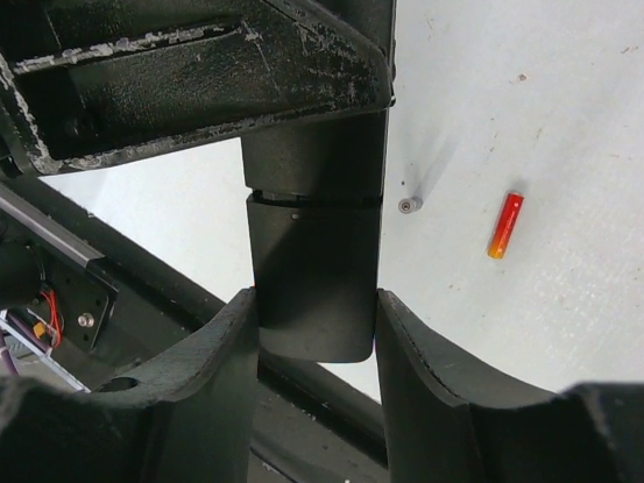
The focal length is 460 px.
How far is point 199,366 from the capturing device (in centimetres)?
8.7

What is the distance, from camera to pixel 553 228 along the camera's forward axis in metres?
0.290

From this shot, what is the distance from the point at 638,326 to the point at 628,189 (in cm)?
8.5

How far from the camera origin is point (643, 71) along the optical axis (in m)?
0.265

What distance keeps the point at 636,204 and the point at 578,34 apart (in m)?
0.109

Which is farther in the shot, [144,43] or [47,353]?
[47,353]

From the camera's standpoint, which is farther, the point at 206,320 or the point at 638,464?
the point at 206,320

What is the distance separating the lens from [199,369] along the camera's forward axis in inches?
3.31

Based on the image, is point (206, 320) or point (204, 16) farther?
point (206, 320)

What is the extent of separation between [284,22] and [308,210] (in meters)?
0.048

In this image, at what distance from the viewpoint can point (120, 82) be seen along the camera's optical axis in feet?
0.335

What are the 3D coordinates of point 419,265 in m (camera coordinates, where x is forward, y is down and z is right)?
(0.322, 0.017, 0.069)

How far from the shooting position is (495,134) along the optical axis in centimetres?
29.6

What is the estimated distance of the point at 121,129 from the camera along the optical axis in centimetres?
10.6

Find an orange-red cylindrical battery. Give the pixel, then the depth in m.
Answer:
(506, 225), 0.292 m

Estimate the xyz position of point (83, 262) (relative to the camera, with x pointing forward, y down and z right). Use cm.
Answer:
(42.6, 2.0, -22.5)

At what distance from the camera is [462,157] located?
305 mm

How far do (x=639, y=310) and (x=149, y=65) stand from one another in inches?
12.02
